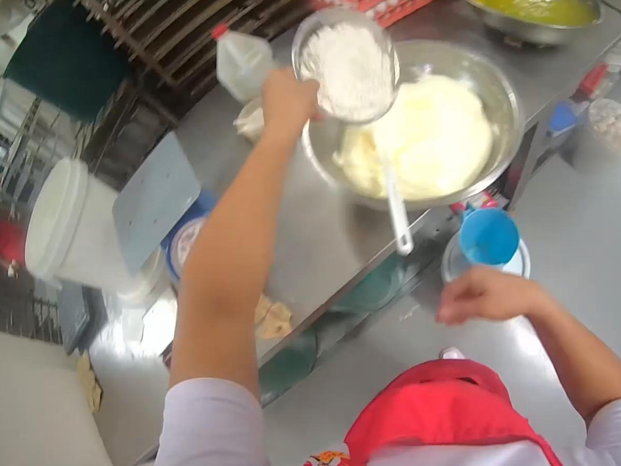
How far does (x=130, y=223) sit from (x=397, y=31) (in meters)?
0.923

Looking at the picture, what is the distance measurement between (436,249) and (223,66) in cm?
104.9

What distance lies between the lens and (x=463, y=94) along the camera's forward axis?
22.35 inches

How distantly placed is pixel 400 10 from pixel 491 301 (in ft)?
3.040

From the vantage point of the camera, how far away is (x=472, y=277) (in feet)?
1.147

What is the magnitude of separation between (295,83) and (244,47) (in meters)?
0.496

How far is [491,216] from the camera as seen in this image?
0.740m

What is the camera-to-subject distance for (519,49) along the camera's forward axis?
0.617 m

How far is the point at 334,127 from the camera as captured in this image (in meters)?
0.660

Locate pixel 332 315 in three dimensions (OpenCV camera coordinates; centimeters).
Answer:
(8.0, 31.2, 118.3)

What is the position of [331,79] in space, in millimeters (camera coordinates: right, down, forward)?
(24, -236, 453)

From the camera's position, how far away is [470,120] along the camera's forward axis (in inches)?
21.89

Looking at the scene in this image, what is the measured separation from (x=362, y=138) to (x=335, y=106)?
182 mm

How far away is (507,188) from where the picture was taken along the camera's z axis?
1118 mm

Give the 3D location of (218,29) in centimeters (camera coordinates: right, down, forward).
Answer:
(-26.1, -52.1, 68.7)

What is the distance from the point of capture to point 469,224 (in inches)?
30.55

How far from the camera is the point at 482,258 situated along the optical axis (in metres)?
0.766
